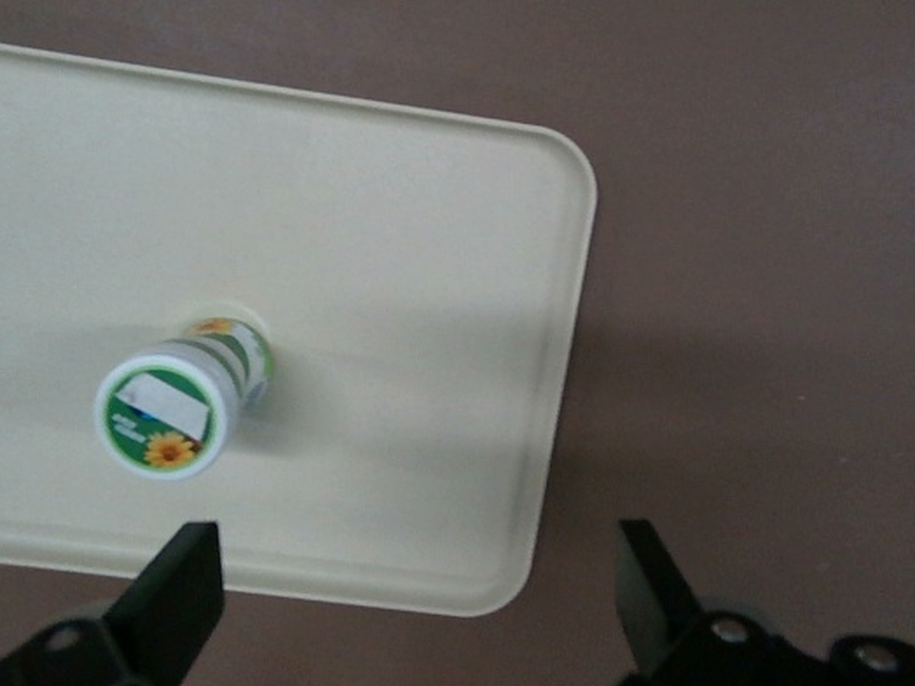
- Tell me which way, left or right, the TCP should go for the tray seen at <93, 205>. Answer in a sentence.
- With respect to the fingers, the tray seen at <93, 205> is located on the left.
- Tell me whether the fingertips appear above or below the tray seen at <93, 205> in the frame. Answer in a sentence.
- The fingertips appear below the tray seen at <93, 205> in the frame.
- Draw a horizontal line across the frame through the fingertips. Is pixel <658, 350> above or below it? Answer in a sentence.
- Pixel <658, 350> appears above the fingertips in the frame.
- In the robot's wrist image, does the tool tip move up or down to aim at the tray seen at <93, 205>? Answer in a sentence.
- Per the wrist feed, pointing the jaws at the tray seen at <93, 205> needs a move up.
